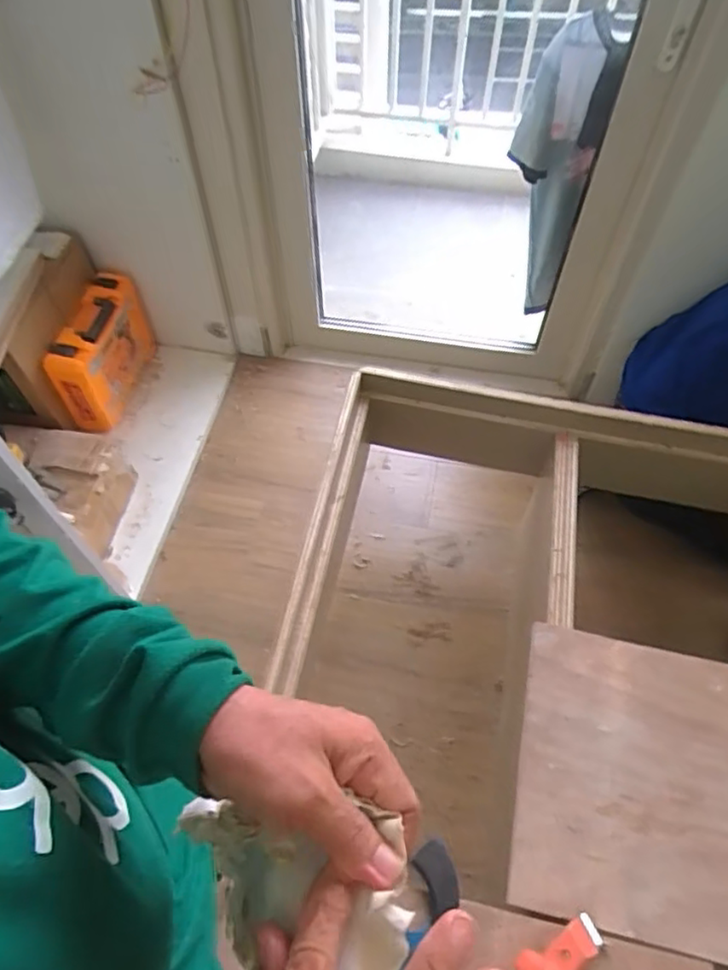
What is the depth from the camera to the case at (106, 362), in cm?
164.5
